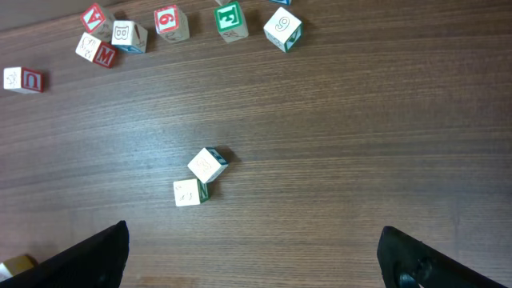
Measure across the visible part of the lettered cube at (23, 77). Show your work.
True span: about 3.5 cm
Opposite edges: (23, 67), (23, 93)
Apparent span = 93 - 67 = 26 px
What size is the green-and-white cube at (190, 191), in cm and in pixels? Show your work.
True span: about 3.7 cm
Opposite edges: (174, 194), (207, 190)
Apparent span = sqrt((207 - 174)^2 + (194 - 190)^2) = 33 px
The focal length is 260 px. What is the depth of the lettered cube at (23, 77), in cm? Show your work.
Distance from the camera = focal length * true span / apparent span = 260 * 3.5 / 26 = 35.0 cm
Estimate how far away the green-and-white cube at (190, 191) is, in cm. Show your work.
Distance from the camera = focal length * true span / apparent span = 260 * 3.7 / 33 = 29.2 cm
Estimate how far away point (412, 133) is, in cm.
28.0
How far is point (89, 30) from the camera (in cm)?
32.9
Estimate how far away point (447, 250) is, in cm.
27.1
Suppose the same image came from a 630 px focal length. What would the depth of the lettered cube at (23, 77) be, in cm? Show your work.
Distance from the camera = focal length * true span / apparent span = 630 * 3.5 / 26 = 84.8 cm
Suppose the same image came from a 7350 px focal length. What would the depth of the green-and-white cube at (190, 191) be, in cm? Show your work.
Distance from the camera = focal length * true span / apparent span = 7350 * 3.7 / 33 = 824.1 cm
